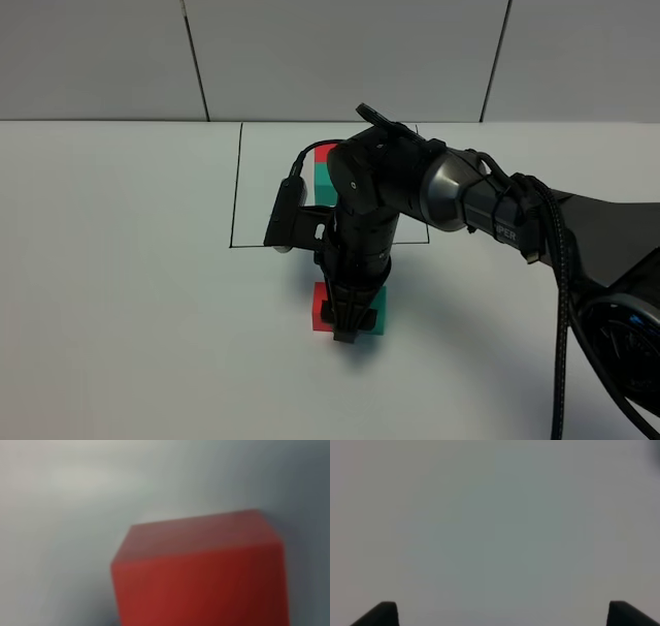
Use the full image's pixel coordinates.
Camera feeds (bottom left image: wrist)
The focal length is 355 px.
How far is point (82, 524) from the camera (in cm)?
13.6
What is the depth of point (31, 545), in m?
0.137
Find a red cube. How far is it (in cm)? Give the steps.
Position in the image: (202, 609)
Endpoints: (121, 621), (286, 600)
Size in pixels = √((286 - 121)² + (621 - 600)²) = 166 px
True size ≈ 4.7 cm
Depth = focal length × true size / size in pixels = 355 × 4.7 / 166 = 10.1 cm
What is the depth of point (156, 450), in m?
0.129
